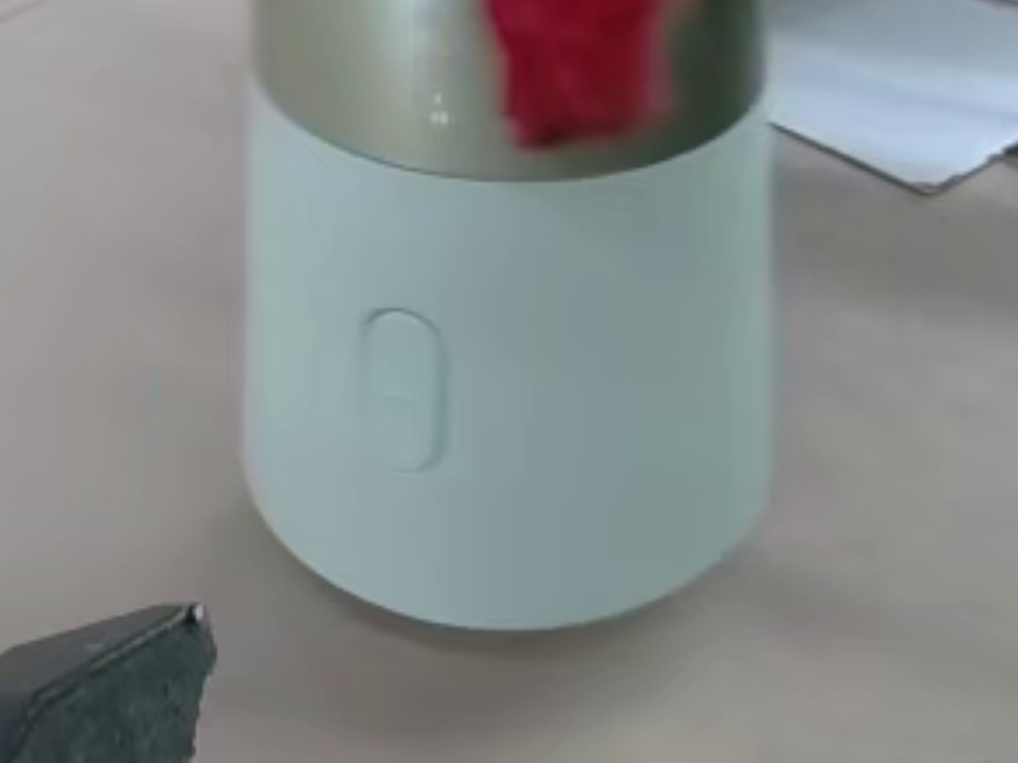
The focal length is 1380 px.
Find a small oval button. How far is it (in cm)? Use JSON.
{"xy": [404, 351], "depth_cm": 17.6}
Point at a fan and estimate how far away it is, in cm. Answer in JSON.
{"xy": [505, 334], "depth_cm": 17.2}
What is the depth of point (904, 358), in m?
0.285
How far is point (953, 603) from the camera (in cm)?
22.9
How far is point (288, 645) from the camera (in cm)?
20.7
